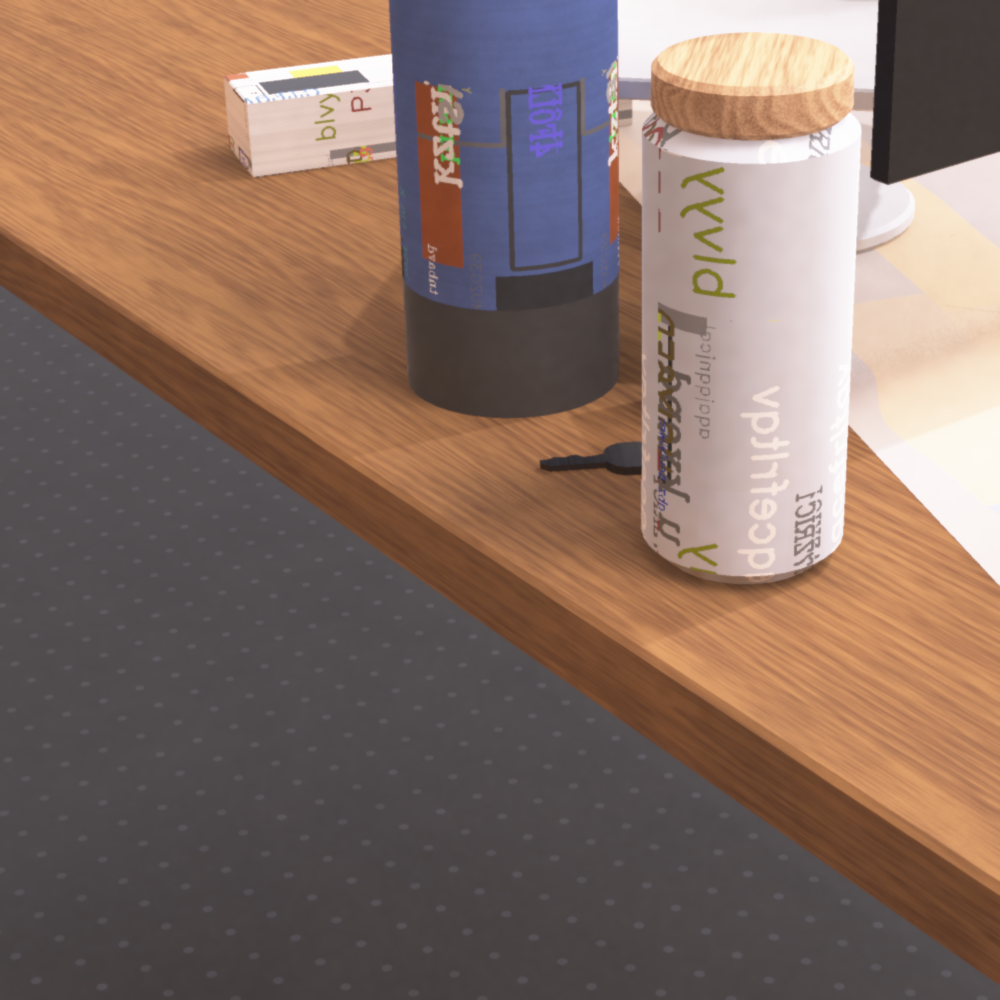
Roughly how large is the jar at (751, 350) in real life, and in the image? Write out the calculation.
Actual size: about 16.0 cm
Edge pixels: (751, 32), (751, 583)
Apparent size = 583 - 32 = 551 px
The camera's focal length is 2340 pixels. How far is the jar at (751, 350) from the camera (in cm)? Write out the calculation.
Distance = focal length * actual size / apparent size = 2340 * 16.0 / 551 = 67.9 cm
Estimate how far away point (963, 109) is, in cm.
72.9
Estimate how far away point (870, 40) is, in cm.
85.2
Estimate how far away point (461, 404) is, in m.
0.808
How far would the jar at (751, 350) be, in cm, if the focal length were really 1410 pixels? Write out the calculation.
Distance = focal length * actual size / apparent size = 1410 * 16.0 / 551 = 40.9 cm
